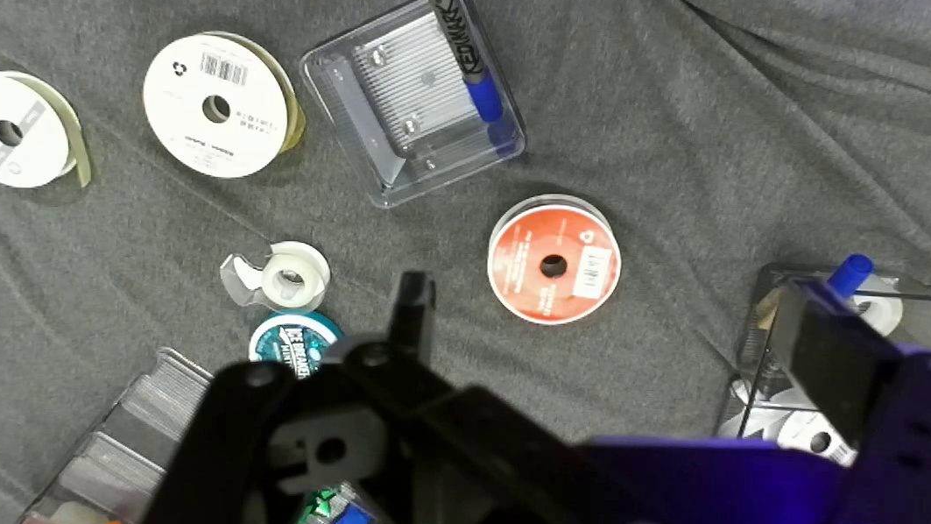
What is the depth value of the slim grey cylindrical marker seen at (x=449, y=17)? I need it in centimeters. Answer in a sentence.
The slim grey cylindrical marker seen at (x=449, y=17) lies at roughly 33.4 centimeters from the camera.
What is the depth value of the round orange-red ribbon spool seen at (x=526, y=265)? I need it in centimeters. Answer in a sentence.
The round orange-red ribbon spool seen at (x=526, y=265) lies at roughly 49.8 centimeters from the camera.
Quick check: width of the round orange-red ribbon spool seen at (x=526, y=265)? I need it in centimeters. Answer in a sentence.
The round orange-red ribbon spool seen at (x=526, y=265) is approximately 10.3 centimeters in width.
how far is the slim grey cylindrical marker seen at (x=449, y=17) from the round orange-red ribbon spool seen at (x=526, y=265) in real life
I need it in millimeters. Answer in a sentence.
The distance from the round orange-red ribbon spool seen at (x=526, y=265) to the slim grey cylindrical marker seen at (x=449, y=17) is 220 millimeters.
